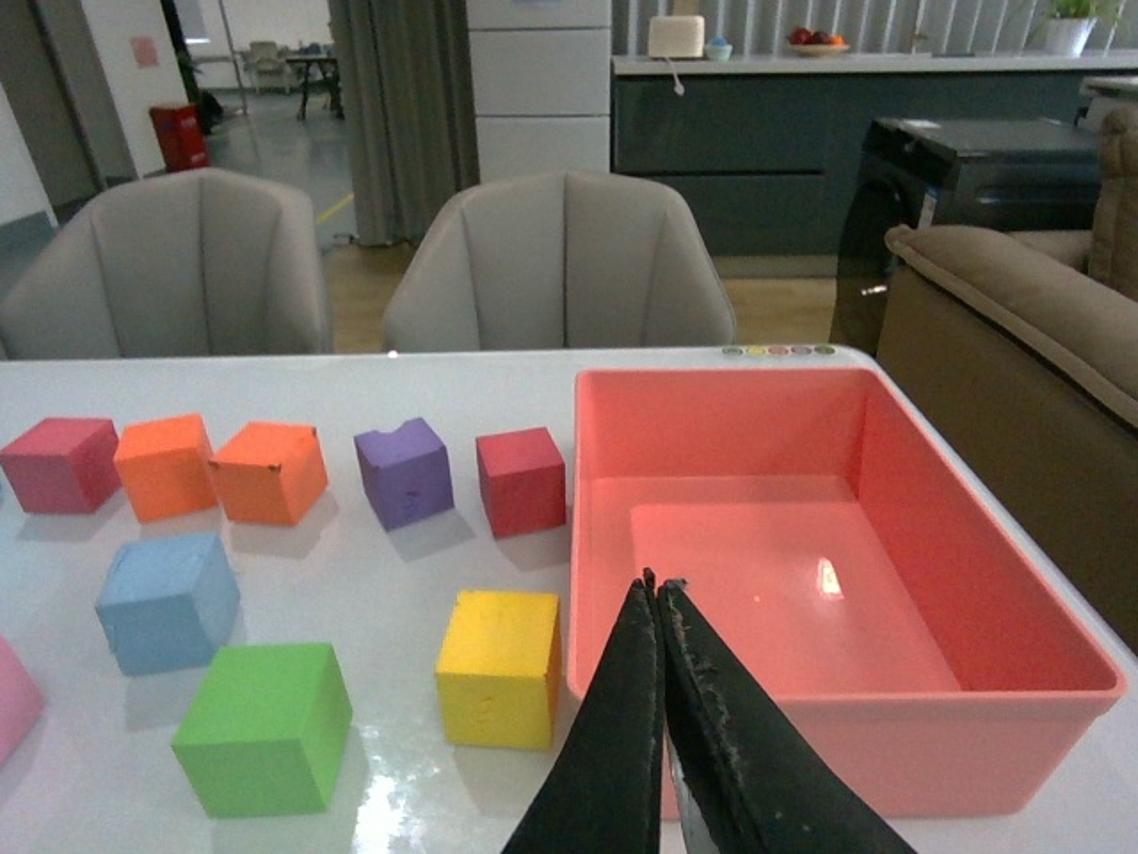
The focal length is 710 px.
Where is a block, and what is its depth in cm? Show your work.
Position in the image: (262, 733)
Endpoints: (176, 734), (346, 727)
Size in pixels = sqrt((346 - 176)**2 + (734 - 727)**2) = 170 px
Actual size ~ 8.7 cm
Depth = focal length * actual size / size in pixels = 710 * 8.7 / 170 = 36.3 cm
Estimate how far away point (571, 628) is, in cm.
33.5
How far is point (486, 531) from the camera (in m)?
0.571
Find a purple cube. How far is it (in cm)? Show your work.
Position in the image: (404, 463)
Endpoints: (394, 432), (420, 519)
Size in pixels = sqrt((420 - 394)**2 + (519 - 432)**2) = 91 px
Actual size ~ 7.4 cm
Depth = focal length * actual size / size in pixels = 710 * 7.4 / 91 = 57.7 cm
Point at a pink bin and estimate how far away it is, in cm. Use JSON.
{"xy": [836, 547], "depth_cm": 54.2}
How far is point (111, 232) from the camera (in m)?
1.016
